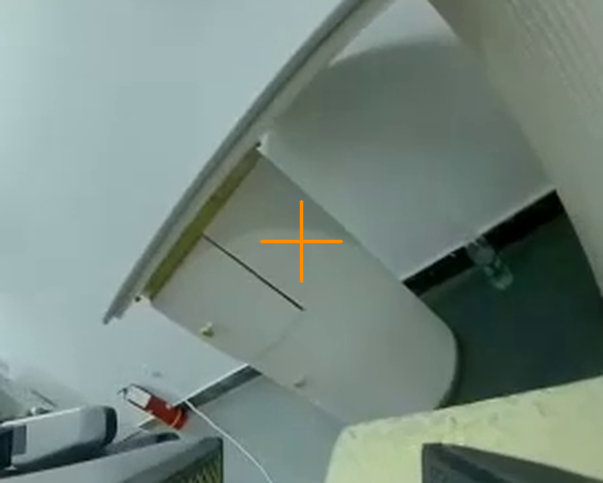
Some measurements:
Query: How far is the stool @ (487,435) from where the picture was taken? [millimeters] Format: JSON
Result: {"answer_mm": 246}
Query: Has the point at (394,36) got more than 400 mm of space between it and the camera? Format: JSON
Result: {"answer": true}
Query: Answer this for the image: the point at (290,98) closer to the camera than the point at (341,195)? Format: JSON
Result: {"answer": true}
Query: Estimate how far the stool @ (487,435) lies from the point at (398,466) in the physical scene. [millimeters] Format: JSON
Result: {"answer_mm": 103}
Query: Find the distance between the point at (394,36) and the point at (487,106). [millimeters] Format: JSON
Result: {"answer_mm": 275}
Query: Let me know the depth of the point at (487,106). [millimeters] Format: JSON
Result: {"answer_mm": 727}
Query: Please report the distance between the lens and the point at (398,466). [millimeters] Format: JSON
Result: {"answer_mm": 294}
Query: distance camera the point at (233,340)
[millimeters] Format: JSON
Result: {"answer_mm": 587}
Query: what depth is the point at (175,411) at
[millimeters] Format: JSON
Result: {"answer_mm": 1961}
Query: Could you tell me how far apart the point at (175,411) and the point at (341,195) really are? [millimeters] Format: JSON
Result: {"answer_mm": 1873}
